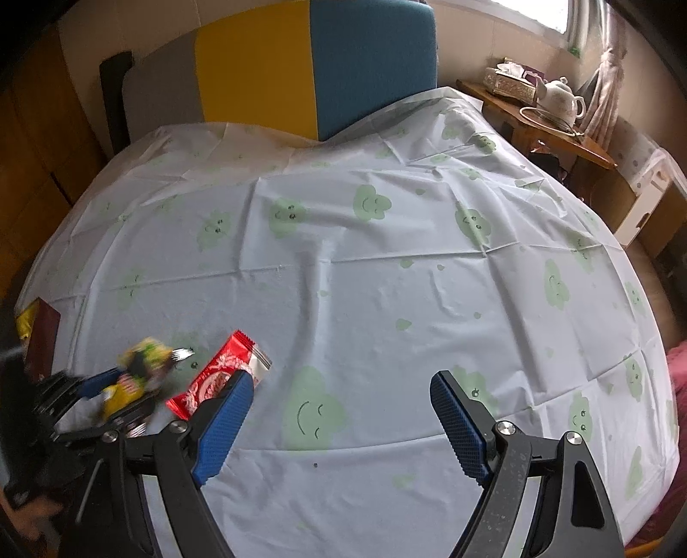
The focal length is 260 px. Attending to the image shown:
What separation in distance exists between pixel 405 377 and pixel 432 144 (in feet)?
1.84

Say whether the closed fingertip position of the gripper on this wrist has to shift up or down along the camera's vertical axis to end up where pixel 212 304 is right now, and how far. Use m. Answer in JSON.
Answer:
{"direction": "up", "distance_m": 0.032}

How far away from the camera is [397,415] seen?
183 millimetres

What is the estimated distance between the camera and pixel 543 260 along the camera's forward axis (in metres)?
0.25

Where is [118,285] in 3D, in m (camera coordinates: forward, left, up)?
(0.256, 0.293, 0.020)

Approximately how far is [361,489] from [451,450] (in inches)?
2.85

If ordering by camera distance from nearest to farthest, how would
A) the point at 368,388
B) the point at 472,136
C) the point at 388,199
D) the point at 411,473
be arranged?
the point at 411,473, the point at 368,388, the point at 388,199, the point at 472,136

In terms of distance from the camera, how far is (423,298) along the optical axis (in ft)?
0.77

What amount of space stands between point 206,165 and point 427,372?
0.70m

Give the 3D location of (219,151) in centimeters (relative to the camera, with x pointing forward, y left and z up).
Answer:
(64.1, 36.6, 44.5)

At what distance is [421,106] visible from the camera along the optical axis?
0.60 meters

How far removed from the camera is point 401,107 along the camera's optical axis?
61.6 centimetres

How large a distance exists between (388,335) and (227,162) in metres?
0.67

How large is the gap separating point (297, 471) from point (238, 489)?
0.05 meters

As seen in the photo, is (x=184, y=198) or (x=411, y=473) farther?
(x=184, y=198)

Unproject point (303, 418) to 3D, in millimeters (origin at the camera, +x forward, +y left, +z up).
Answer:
(184, 29, -89)

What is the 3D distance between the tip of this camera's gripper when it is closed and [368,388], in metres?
0.08

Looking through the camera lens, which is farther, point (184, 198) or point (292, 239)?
point (184, 198)

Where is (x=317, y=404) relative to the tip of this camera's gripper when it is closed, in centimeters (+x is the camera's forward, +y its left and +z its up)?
(6.1, 1.9, -4.3)

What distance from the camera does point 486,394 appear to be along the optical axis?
0.18 m

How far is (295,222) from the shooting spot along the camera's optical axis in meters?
0.29

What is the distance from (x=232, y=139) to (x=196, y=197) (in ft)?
1.66

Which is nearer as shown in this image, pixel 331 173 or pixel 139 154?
pixel 331 173

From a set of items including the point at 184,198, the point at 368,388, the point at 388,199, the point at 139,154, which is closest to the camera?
the point at 368,388

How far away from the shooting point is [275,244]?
273 mm

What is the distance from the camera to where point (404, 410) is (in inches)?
7.24

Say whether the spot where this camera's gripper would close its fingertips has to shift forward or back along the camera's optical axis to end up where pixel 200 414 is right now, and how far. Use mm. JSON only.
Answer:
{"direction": "back", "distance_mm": 53}
